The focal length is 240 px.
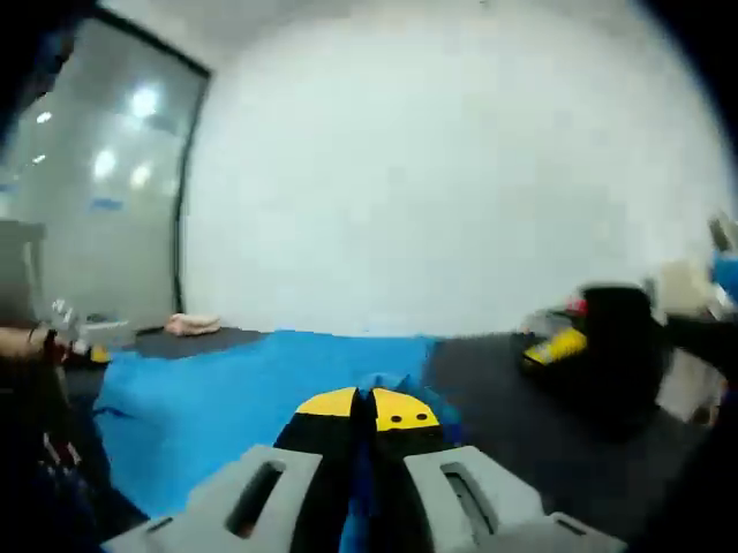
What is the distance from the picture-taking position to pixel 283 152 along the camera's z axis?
76.6 centimetres

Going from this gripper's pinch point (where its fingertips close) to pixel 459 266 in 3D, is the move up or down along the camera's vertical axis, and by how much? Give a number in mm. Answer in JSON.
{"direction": "up", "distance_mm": 81}

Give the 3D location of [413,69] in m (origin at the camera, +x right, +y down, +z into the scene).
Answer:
(0.166, -0.750, 0.635)

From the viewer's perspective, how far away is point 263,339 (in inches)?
24.18

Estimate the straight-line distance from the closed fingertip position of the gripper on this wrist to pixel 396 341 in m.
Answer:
0.467

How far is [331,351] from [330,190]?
476 mm

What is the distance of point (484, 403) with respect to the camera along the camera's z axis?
0.837ft

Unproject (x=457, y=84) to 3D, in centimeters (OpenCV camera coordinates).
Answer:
(30.5, -65.5, 59.8)

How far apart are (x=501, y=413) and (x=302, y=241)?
69.0cm

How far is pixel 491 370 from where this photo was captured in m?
0.355

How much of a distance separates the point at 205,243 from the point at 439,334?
0.981 meters

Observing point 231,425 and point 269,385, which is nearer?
point 231,425

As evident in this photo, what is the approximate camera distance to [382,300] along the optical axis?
67.7cm

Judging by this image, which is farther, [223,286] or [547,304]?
[223,286]

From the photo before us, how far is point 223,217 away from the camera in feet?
2.790

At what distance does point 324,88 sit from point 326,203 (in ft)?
1.649

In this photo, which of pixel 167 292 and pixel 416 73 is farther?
pixel 167 292

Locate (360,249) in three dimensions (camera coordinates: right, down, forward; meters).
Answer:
(-0.021, -0.077, 0.693)

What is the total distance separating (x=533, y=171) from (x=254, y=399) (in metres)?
0.849

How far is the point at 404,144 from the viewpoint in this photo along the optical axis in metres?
0.652

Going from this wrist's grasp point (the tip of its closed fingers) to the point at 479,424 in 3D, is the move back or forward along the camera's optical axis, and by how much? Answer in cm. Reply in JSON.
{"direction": "forward", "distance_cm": 8.5}

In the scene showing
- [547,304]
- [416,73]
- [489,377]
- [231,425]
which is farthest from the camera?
[416,73]

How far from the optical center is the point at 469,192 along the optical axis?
1.985 ft

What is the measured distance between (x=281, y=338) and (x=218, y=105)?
1275 millimetres

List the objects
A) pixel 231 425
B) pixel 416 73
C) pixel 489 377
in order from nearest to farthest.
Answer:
1. pixel 231 425
2. pixel 489 377
3. pixel 416 73

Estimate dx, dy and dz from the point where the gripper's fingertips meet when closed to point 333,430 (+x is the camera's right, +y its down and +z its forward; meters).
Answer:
(-0.023, -0.004, -0.059)

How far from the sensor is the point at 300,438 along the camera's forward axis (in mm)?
63
